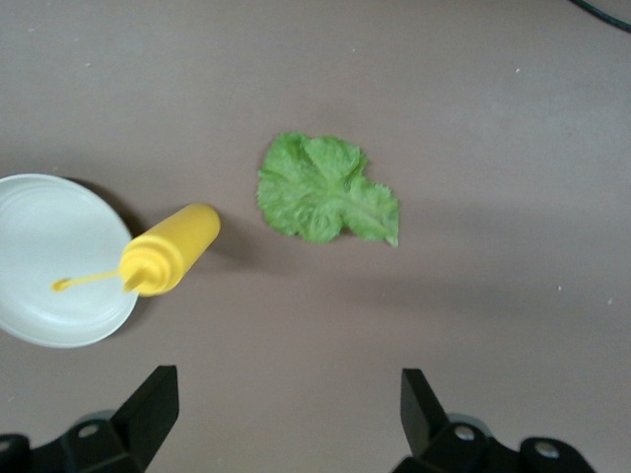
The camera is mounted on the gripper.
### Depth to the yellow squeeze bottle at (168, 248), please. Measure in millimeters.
Maybe 287 mm.

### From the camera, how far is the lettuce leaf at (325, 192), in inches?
I'd estimate 15.7 in.

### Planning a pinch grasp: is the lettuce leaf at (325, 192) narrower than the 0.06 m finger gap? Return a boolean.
false

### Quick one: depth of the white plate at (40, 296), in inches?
About 17.3 in from the camera.

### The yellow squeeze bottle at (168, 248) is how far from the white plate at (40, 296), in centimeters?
I'd say 26.7 cm.

